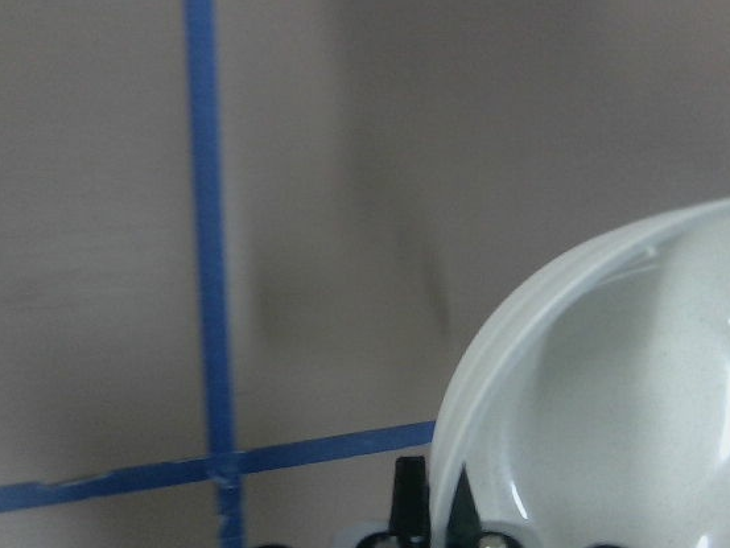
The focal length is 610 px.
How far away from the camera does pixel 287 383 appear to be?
23.5 cm

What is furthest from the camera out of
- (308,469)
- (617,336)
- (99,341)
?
(308,469)

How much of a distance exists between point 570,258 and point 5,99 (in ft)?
0.606

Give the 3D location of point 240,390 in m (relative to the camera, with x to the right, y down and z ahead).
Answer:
(-0.047, 0.044, 0.232)

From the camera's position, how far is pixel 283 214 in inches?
8.87

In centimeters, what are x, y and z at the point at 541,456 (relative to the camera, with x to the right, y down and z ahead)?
(5.9, 6.1, 20.3)

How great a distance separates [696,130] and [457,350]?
139 millimetres

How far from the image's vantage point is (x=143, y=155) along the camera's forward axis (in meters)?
0.212

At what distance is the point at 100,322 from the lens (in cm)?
21.7

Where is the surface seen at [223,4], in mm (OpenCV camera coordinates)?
(-48, -92, 210)

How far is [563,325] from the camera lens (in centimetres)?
19.2

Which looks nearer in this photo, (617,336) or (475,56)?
(617,336)

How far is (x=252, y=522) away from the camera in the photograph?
0.240 meters

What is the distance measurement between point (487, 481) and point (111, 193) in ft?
0.523

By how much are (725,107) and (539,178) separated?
9.2 centimetres

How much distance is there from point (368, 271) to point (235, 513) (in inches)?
4.21

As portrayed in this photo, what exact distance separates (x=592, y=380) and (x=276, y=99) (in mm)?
145

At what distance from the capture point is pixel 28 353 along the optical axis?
0.213 metres

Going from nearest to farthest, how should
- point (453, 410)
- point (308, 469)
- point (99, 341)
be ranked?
point (453, 410) < point (99, 341) < point (308, 469)

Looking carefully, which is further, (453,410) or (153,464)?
(153,464)

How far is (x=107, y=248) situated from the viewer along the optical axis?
8.42 inches

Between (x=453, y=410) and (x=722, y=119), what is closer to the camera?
(x=453, y=410)

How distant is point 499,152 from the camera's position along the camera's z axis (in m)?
0.240
